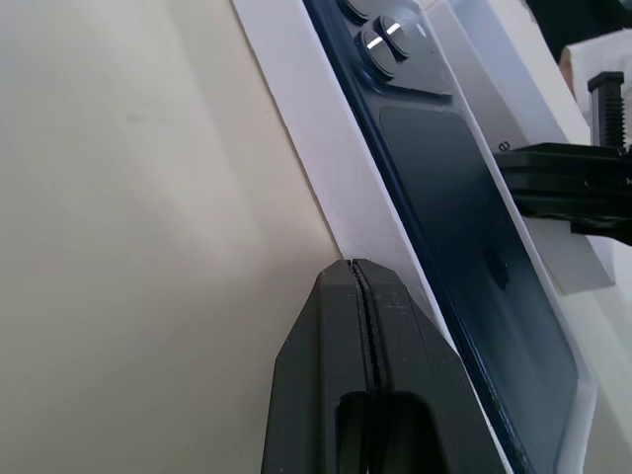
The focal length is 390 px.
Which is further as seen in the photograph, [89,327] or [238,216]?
[238,216]

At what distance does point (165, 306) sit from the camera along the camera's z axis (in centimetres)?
7.8

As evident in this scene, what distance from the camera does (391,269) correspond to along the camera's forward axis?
94 mm

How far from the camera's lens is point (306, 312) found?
74mm

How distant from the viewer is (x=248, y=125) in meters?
0.108

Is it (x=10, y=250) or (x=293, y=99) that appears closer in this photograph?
(x=10, y=250)

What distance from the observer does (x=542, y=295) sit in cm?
14.5

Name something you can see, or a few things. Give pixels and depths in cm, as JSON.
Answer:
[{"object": "white box", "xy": [327, 169], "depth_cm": 10.5}]

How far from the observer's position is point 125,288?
74 millimetres

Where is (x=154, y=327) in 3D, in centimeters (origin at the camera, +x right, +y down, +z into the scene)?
(-3.2, 1.7, 7.5)

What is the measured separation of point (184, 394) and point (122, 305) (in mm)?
21

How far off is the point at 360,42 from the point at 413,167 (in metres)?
0.037

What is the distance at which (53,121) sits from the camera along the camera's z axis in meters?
0.076

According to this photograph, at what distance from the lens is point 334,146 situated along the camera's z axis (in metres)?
0.103

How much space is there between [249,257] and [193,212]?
1.6cm

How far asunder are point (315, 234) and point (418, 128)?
0.043 m

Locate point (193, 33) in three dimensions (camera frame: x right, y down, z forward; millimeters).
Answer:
(-35, -57, 107)
